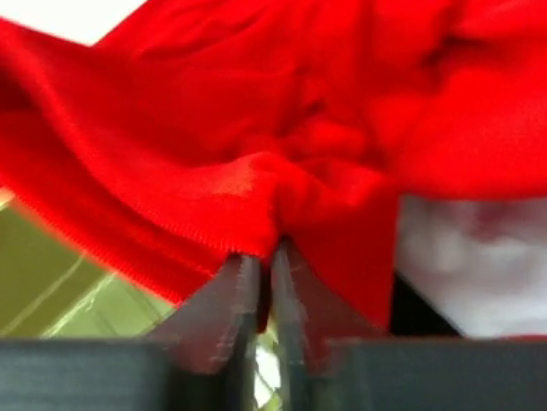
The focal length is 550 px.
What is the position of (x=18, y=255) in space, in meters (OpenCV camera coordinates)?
(-0.138, 0.027, 0.298)

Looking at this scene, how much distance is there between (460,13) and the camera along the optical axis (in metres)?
0.273

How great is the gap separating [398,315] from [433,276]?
0.033 metres

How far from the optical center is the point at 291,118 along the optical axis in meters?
0.373

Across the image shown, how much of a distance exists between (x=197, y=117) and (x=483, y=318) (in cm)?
21.9

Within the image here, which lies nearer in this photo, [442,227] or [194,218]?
[194,218]

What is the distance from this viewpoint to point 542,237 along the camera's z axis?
269mm

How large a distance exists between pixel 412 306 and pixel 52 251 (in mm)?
215

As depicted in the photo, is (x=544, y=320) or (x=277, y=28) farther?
(x=277, y=28)

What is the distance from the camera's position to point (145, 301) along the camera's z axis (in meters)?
0.388

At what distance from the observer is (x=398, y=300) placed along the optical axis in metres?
0.342

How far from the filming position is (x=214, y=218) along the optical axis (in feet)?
0.429

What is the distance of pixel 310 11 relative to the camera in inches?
14.03

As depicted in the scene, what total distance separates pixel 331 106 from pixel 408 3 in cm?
9.5

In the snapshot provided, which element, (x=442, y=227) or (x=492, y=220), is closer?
(x=492, y=220)

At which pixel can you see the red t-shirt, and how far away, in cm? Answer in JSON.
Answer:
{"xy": [295, 97], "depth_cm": 37.5}

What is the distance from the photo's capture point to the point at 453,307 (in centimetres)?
30.9

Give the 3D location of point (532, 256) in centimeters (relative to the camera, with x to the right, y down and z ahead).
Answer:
(12.8, 2.5, 27.3)
